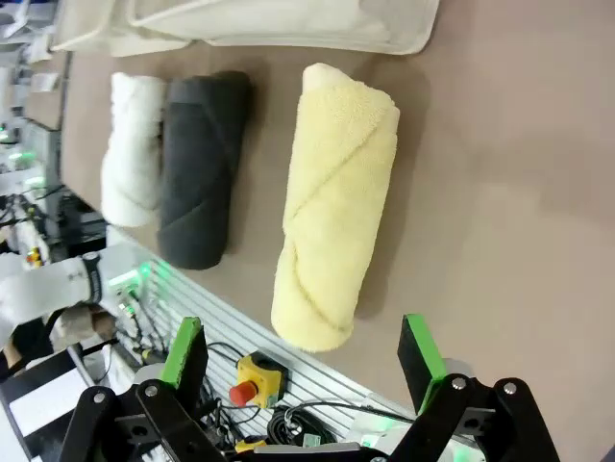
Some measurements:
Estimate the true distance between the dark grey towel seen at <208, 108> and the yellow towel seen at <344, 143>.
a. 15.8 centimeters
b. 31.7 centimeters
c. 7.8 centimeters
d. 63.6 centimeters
a. 15.8 centimeters
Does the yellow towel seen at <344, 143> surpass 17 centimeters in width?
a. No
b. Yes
a. No
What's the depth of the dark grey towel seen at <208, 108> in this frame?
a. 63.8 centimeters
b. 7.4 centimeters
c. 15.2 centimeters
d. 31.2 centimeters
d. 31.2 centimeters
